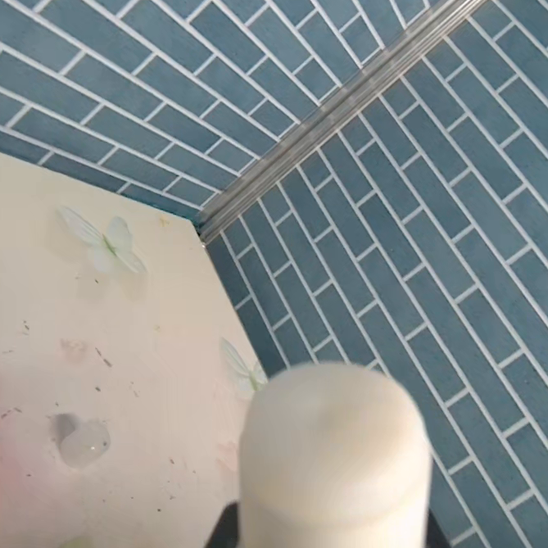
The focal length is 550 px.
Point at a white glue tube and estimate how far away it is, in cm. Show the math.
Pixel: (335, 450)
Edges: (239, 507), (428, 510)
Size in pixels = √((428 − 239)² + (510 − 507)²) = 189 px
Real size ≈ 2.2 cm
Depth = focal length × real size / size in pixels = 550 × 2.2 / 189 = 6.4 cm
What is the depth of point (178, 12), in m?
0.573
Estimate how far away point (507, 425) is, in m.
0.662
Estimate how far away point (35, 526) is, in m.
0.356
